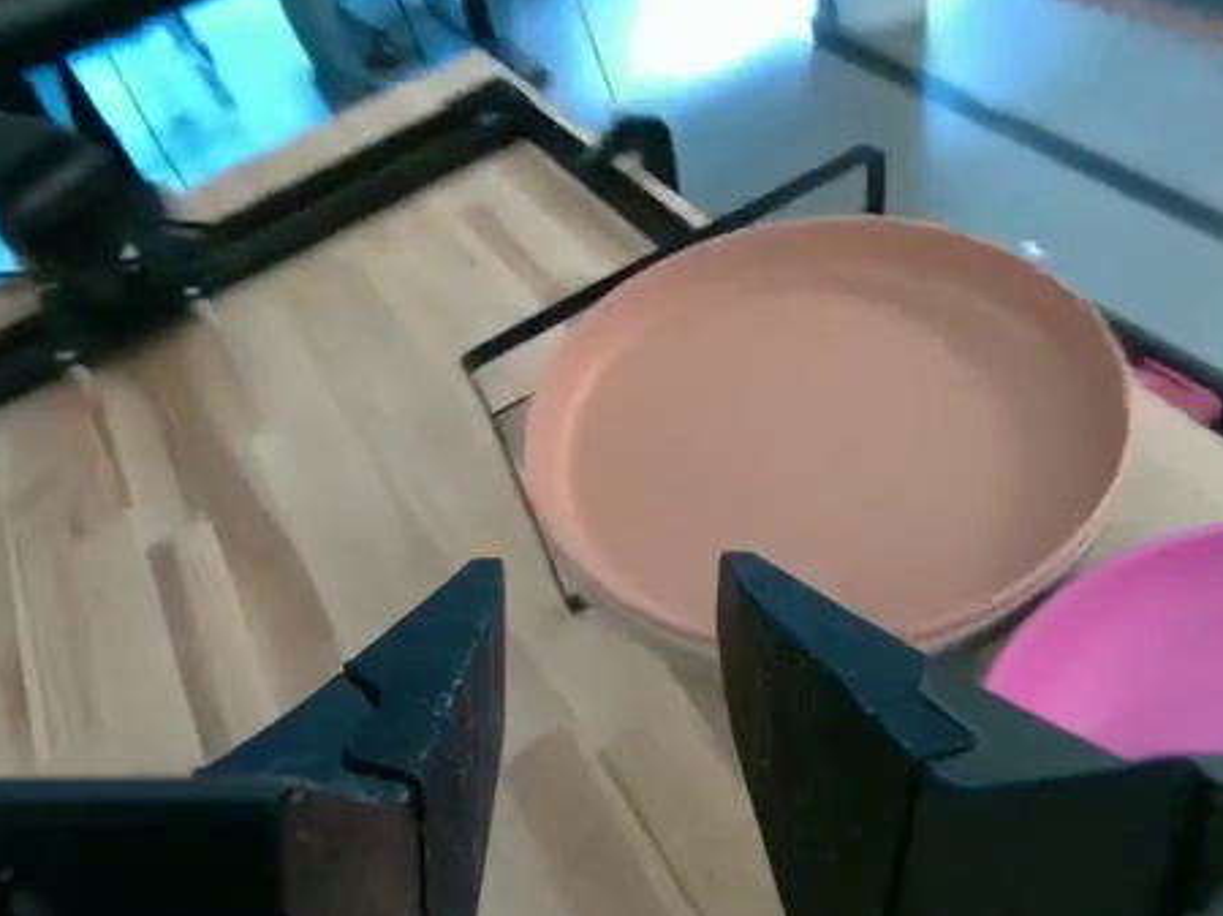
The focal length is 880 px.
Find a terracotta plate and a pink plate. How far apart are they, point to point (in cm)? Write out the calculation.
Terracotta plate: pixel (830, 400), depth ≈ 32.8 cm
Pink plate: pixel (1205, 648), depth ≈ 22.2 cm
Gap in the image plane ≈ 9.1 cm
Depth gap = 32.8 - 22.2 = 10.6 cm
Total distance = √(gap in the image plane² + depth gap²) = √(9.1² + 10.6²) = 14.0 cm
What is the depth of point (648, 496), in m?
0.322
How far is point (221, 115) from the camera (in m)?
2.863
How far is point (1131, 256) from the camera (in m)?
1.671
